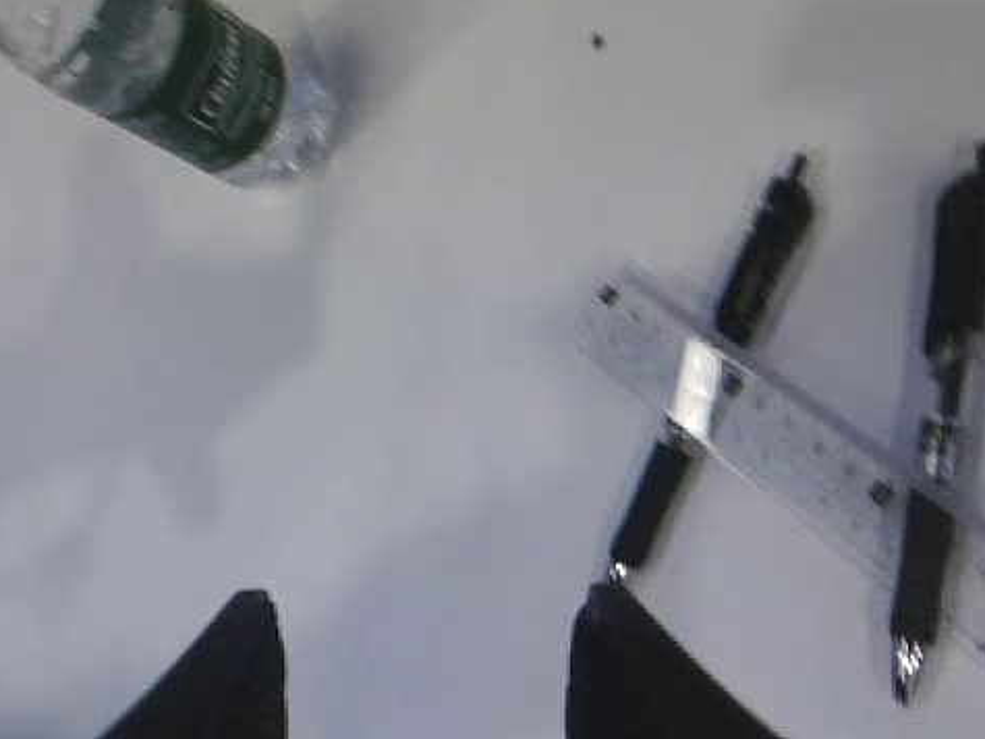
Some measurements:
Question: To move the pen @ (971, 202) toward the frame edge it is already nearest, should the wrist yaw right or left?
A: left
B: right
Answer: A

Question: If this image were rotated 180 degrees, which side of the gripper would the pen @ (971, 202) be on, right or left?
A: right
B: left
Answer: B

